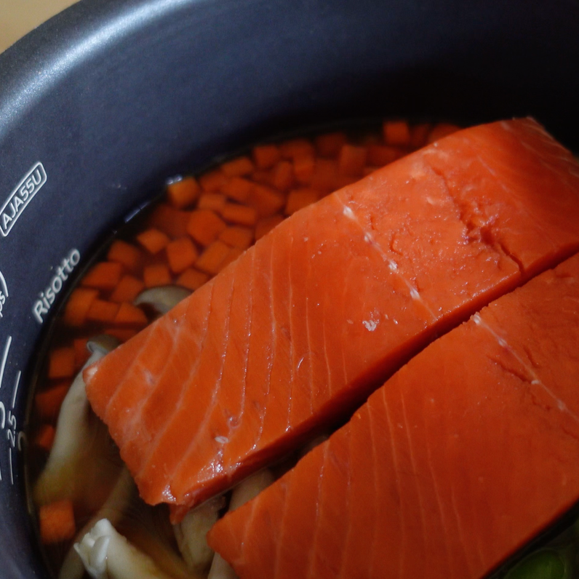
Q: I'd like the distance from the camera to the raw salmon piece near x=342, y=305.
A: I'd say 21 centimeters.
